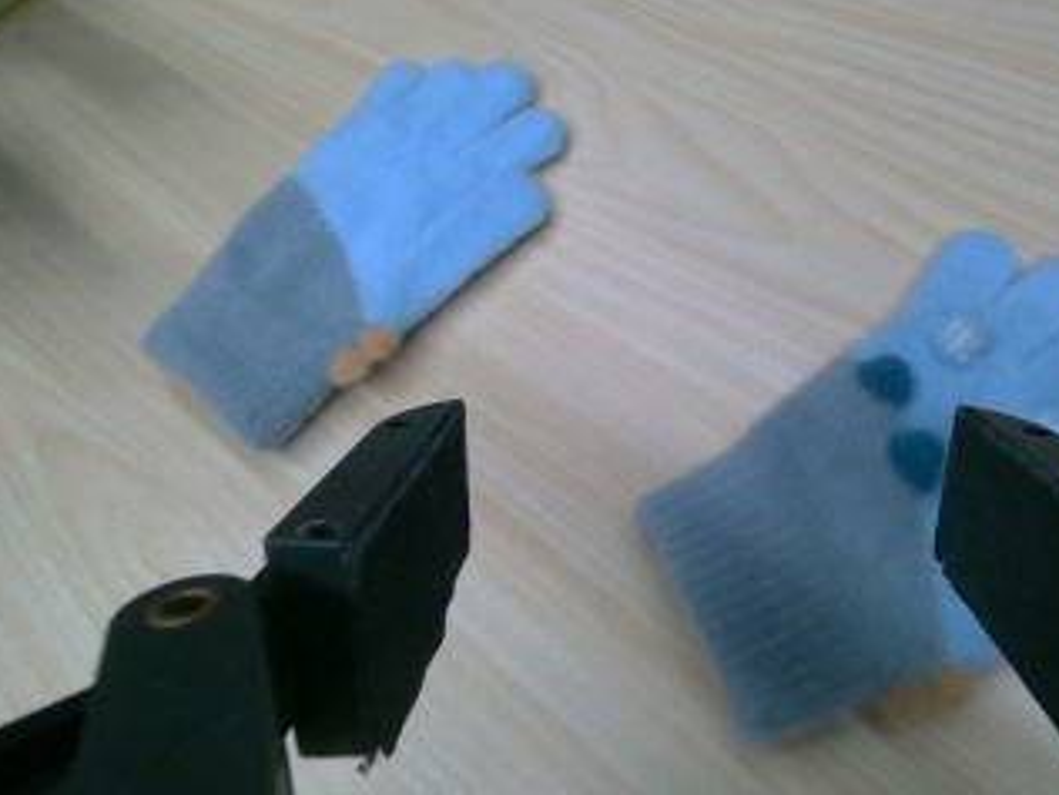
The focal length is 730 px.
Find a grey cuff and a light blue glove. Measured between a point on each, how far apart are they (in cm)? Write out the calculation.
Grey cuff: pixel (249, 333), depth ~ 19.4 cm
Light blue glove: pixel (413, 196), depth ~ 21.1 cm
Offset in the image plane ~ 5.7 cm
Depth offset = 21.1 - 19.4 = 1.7 cm
Straight-line distance = sqrt(offset in the image plane**2 + depth offset**2) = sqrt(5.7**2 + 1.7**2) = 5.9 cm
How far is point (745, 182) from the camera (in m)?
0.21
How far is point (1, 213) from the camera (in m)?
0.25
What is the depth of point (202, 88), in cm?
26.3
